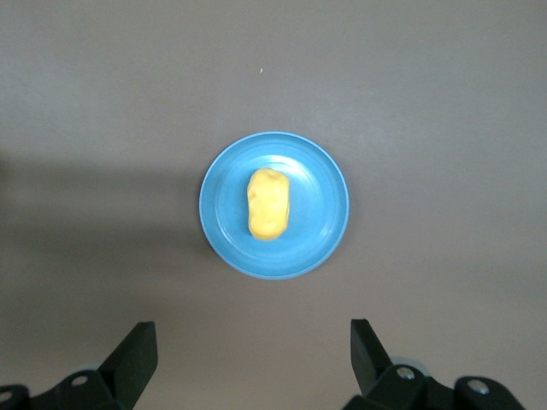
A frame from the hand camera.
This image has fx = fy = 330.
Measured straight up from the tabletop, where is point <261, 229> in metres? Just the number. 0.052
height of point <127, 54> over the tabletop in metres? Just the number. 0.000
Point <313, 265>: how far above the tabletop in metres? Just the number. 0.022
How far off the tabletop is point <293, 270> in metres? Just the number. 0.018
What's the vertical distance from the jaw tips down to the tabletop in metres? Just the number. 0.299
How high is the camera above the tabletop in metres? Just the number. 0.452
